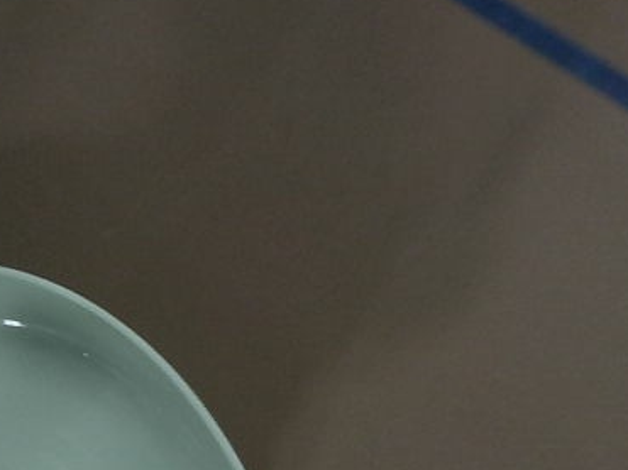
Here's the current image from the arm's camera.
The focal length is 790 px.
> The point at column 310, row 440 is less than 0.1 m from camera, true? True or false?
False
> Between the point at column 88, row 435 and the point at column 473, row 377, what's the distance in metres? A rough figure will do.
0.12 m
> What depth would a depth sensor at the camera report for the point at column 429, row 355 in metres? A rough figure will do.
0.26 m
